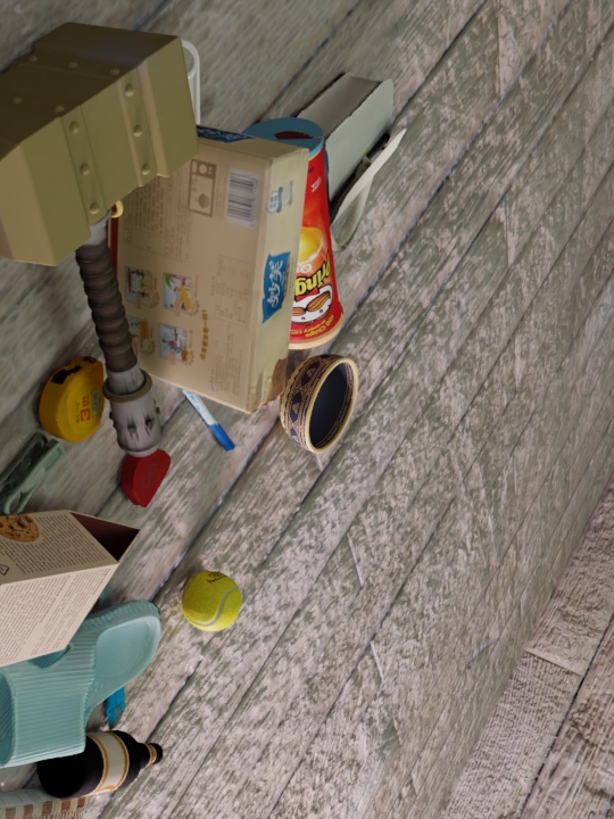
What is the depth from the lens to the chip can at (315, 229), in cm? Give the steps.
Edges: (280, 118), (327, 343)
True size across the line of sight ≈ 22.2 cm
Size in the image = √((327 - 280)² + (343 - 118)²) = 230 px
Focal length ≈ 1040 px
Distance from the camera = focal length · true size / size in the image = 1040 · 22.2 / 230 = 100.4 cm
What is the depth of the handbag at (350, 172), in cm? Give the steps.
Edges: (388, 79), (340, 248)
True size across the line of sight ≈ 18.1 cm
Size in the image = √((388 - 340)² + (248 - 79)²) = 176 px
Distance from the camera = focal length · true size / size in the image = 1040 · 18.1 / 176 = 107.0 cm
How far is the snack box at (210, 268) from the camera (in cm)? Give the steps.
Edges: (218, 129), (192, 392)
True size across the line of sight ≈ 21.1 cm
Size in the image = √((218 - 192)² + (392 - 129)²) = 264 px
Distance from the camera = focal length · true size / size in the image = 1040 · 21.1 / 264 = 83.1 cm
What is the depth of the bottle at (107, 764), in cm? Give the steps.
Edges: (37, 774), (162, 748)
True size across the line of sight ≈ 13.2 cm
Size in the image = √((162 - 37)² + (774 - 748)²) = 128 px
Distance from the camera = focal length · true size / size in the image = 1040 · 13.2 / 128 = 107.2 cm
